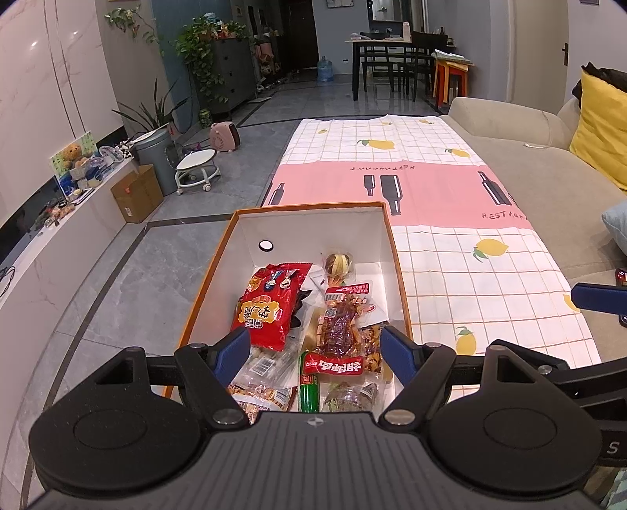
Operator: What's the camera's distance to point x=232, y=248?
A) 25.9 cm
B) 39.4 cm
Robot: B
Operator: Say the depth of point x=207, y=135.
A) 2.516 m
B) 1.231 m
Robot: A
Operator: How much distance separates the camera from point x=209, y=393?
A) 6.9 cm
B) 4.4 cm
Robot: A
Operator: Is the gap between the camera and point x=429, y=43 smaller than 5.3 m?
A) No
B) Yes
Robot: B
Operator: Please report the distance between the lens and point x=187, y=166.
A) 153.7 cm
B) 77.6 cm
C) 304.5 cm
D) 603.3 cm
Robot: A
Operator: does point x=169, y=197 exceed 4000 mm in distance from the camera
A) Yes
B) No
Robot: B
